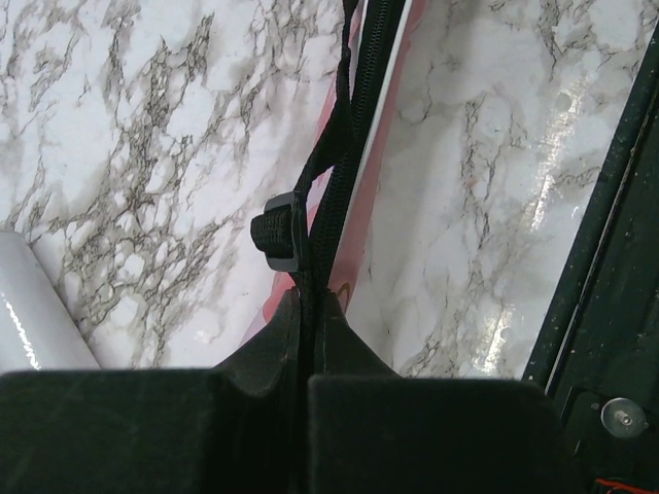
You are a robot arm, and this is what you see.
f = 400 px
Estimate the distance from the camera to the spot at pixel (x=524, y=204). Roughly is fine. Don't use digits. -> three hundred twenty-nine millimetres
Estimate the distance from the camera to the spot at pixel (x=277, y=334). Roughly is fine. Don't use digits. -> one hundred two millimetres
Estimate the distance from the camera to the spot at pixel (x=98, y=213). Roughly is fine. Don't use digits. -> three hundred ninety-eight millimetres
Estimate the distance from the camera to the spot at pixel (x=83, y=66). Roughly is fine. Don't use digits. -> four hundred twelve millimetres
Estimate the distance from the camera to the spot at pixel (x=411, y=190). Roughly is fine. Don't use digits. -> three hundred forty-six millimetres
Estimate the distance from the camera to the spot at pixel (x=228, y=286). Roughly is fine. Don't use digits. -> three hundred sixty-nine millimetres
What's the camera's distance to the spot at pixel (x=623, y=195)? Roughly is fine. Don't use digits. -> three hundred twenty millimetres
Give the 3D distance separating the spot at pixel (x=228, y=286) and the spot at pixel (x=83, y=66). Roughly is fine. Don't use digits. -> two hundred seventy-nine millimetres
